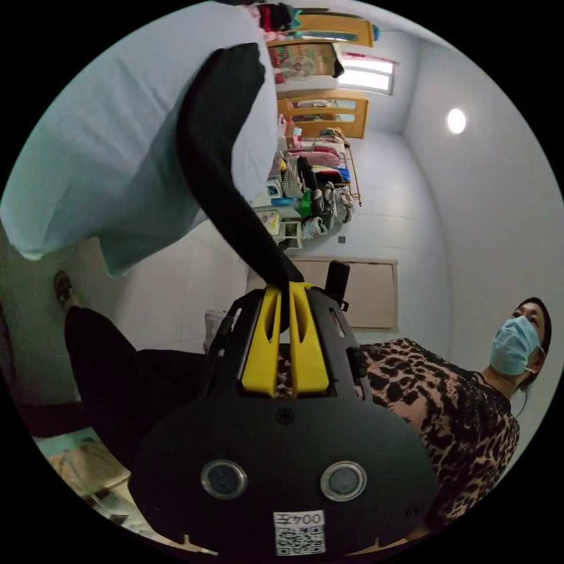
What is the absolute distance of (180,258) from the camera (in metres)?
1.181

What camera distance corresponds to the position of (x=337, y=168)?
87.81 inches

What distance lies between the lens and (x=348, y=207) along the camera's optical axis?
210.5 centimetres

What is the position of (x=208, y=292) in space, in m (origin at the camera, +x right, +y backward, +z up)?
(-0.787, -1.608, -0.055)

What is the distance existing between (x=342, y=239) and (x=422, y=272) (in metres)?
1.485

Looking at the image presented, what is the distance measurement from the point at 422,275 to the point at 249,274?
2.866 metres

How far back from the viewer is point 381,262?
2.334 metres

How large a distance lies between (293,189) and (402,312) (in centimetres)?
237.5

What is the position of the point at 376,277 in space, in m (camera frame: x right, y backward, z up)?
(1.406, -2.322, 0.161)

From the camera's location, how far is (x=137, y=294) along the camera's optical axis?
2.628ft

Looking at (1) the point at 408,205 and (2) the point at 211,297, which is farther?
(1) the point at 408,205

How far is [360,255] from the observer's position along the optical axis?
241.7 cm

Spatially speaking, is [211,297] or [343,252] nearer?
[211,297]

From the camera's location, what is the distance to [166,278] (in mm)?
1050

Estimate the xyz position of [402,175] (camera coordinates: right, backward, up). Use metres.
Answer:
(2.416, -2.413, 2.277)

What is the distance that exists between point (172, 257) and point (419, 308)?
324.9 cm

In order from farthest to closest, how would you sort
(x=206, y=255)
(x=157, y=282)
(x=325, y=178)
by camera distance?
1. (x=325, y=178)
2. (x=206, y=255)
3. (x=157, y=282)

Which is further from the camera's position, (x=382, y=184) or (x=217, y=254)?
(x=382, y=184)

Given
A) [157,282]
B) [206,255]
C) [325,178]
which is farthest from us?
[325,178]

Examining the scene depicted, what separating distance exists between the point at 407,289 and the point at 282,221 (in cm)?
221.6

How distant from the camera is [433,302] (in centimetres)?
209.8

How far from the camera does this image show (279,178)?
5.591 ft

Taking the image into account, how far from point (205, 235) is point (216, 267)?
1.257ft
